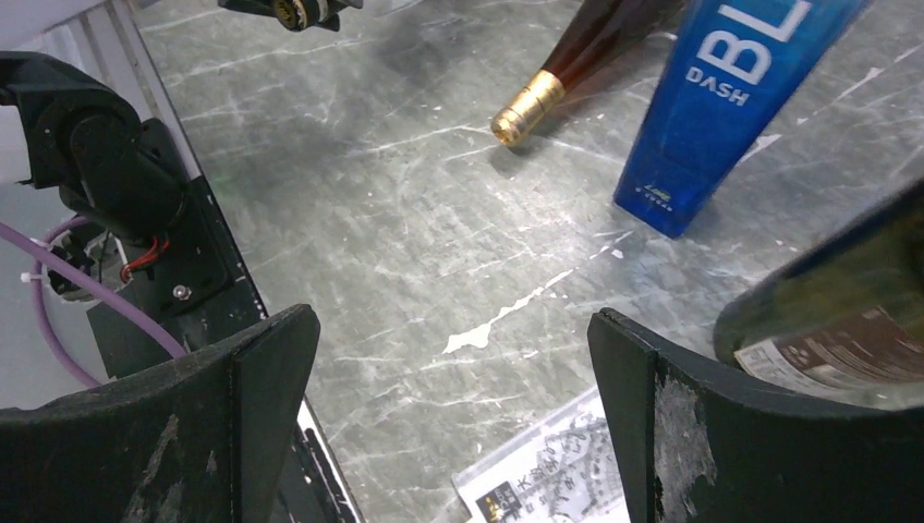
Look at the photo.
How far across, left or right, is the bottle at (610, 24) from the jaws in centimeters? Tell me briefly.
From here, 11.8 cm to the right.

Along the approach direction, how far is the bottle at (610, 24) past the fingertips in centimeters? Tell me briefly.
Around 31.1 cm to go.

